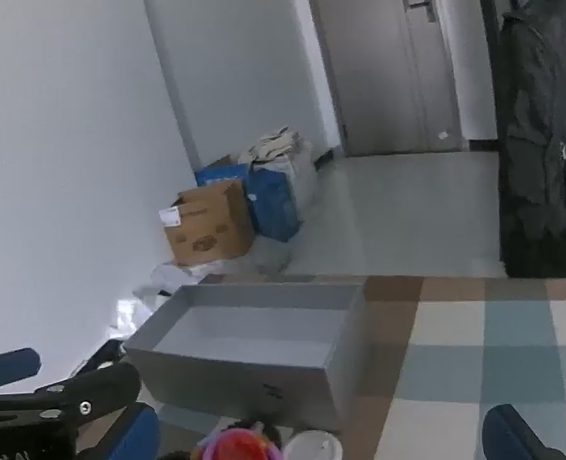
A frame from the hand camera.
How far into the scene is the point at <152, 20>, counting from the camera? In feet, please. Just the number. 4.4
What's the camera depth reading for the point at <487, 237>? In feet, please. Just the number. 4.1
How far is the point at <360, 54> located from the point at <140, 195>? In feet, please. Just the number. 5.9
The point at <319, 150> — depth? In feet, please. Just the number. 8.5
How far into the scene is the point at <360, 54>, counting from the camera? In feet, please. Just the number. 7.8
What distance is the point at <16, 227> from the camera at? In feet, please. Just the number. 3.0
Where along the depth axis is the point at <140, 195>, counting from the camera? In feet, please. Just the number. 4.3
